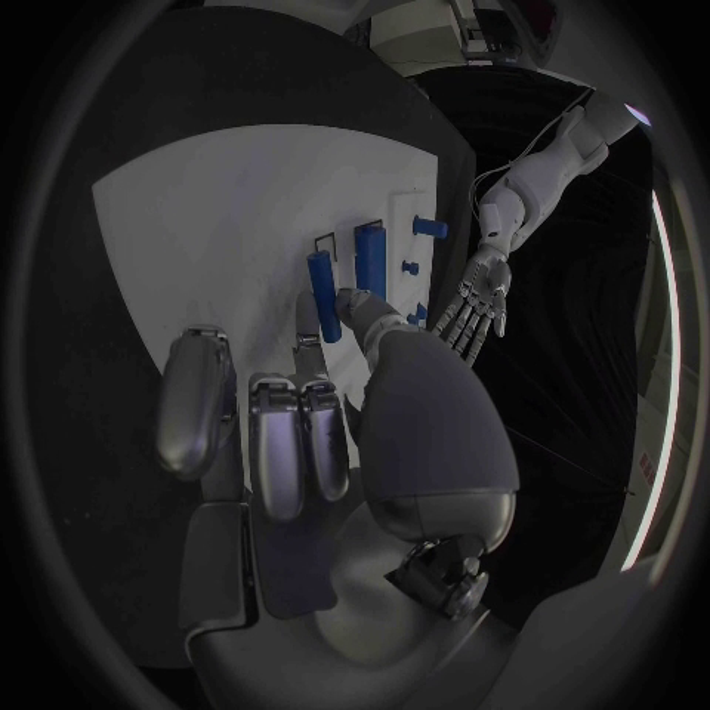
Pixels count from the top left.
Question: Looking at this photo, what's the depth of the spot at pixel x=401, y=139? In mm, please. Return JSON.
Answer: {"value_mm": 180}

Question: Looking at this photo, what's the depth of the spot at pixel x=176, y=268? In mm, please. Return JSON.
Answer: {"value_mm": 77}

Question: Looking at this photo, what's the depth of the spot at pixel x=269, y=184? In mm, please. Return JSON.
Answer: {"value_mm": 102}

